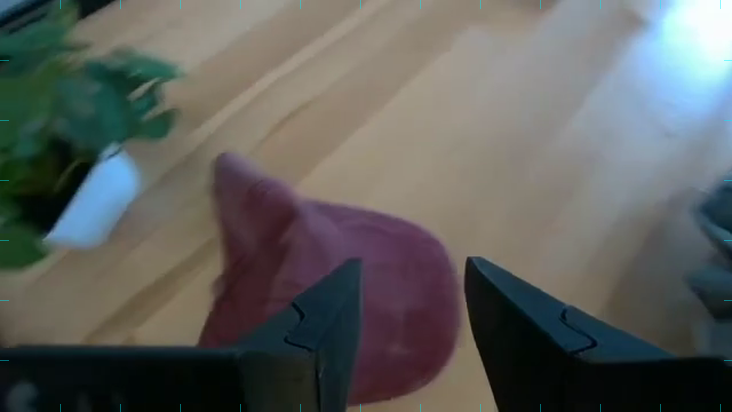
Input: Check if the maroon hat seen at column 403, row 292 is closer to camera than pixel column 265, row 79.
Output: Yes
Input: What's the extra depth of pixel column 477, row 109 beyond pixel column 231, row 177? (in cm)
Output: 10.6 centimeters
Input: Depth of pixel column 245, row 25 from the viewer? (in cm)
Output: 34.6 centimeters
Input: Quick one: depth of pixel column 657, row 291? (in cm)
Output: 34.1 centimeters
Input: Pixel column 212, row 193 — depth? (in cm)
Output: 29.4 centimeters
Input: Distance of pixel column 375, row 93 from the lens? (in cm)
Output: 35.0 centimeters
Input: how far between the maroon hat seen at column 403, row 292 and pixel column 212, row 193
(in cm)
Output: 16.8 centimeters
